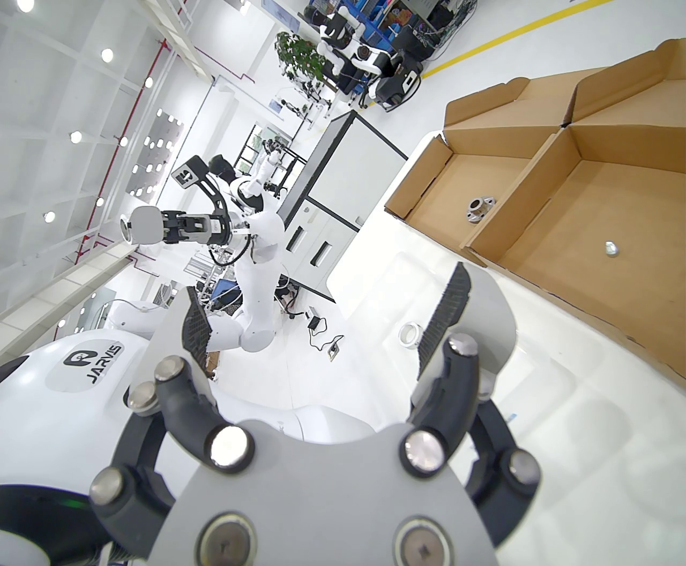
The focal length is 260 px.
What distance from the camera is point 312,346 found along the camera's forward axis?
2.379 meters

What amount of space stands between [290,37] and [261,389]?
4.338 meters

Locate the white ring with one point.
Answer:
[409, 332]

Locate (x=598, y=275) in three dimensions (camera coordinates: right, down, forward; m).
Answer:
(0.322, -0.002, 0.278)

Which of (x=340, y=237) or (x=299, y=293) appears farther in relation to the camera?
(x=299, y=293)

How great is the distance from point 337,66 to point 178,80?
3185 millimetres

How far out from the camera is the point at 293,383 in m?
2.390

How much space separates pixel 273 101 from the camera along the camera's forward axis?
13.586 feet

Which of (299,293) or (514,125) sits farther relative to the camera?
(299,293)

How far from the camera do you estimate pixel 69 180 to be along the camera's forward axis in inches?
147.24

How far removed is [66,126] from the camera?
3.238 meters

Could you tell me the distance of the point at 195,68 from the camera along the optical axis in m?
4.065

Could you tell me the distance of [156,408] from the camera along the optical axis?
7.2cm

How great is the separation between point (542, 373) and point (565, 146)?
0.320m

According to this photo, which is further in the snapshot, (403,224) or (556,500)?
(403,224)

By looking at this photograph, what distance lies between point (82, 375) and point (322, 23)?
392.9 centimetres

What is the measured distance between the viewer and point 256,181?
1694mm

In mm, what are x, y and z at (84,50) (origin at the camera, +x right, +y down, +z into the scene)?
(-3010, -2829, 2857)
